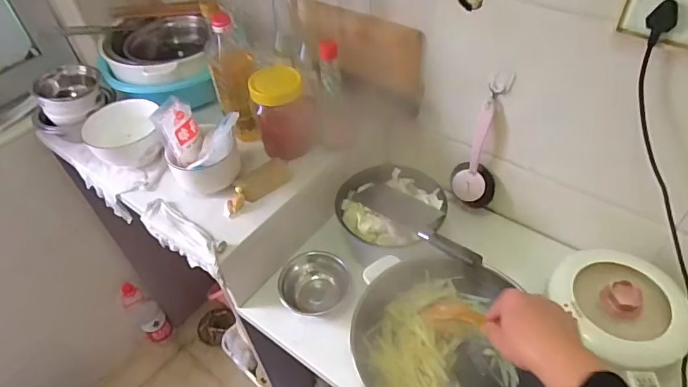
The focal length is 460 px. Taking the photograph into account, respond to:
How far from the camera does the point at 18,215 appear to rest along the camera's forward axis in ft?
3.962

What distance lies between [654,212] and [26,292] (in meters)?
1.538

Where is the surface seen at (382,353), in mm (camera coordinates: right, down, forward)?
(61, 251, 726)

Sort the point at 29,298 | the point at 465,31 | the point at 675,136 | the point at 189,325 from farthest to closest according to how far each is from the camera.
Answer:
the point at 189,325, the point at 29,298, the point at 465,31, the point at 675,136

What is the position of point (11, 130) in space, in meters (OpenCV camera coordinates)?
(-0.766, -0.144, 1.065)

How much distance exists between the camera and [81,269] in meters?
1.424

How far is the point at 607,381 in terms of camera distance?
1.353 ft

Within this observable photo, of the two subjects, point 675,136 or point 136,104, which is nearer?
point 675,136

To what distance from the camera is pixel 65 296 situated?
1414 millimetres

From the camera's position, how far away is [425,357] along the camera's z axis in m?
0.712

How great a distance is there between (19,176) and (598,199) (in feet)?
4.255

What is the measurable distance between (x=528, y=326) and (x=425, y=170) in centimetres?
52.3

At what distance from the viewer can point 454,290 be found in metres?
0.794

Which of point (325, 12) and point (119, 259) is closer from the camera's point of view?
point (325, 12)

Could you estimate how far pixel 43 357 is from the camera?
140.4 cm

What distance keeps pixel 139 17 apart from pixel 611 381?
45.68 inches

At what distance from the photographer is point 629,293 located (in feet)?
2.290

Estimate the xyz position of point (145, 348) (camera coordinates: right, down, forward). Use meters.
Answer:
(-0.685, 0.534, 1.596)

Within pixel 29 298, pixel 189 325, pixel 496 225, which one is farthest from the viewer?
pixel 189 325

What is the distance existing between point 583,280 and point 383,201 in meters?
0.371

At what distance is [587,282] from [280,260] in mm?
552

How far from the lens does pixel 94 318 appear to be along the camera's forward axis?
149.2cm

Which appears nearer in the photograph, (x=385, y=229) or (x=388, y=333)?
(x=388, y=333)
